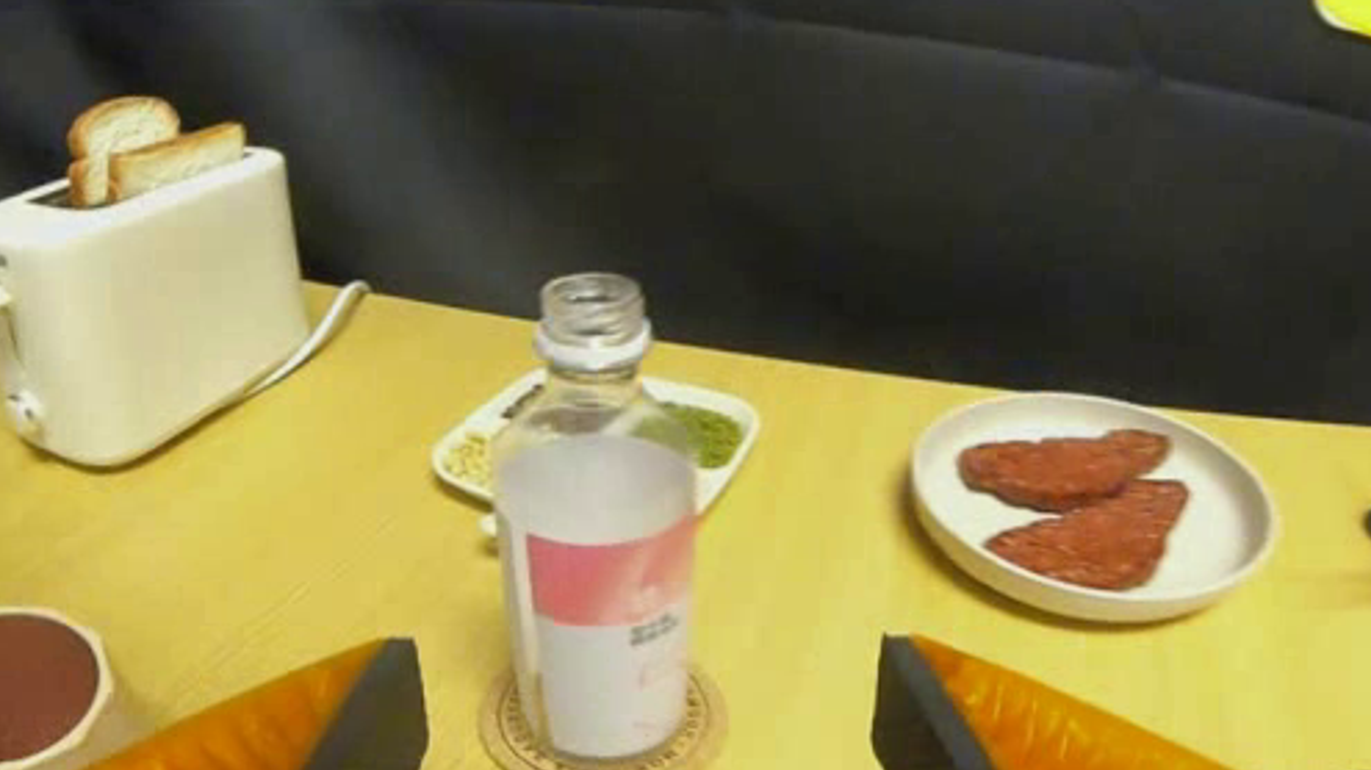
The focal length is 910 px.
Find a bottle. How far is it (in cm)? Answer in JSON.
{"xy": [599, 447], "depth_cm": 22.2}
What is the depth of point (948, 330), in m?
0.700
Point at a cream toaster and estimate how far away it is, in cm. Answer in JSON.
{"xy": [145, 308], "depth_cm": 46.7}
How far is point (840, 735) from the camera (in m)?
0.289
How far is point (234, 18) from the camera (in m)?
0.763
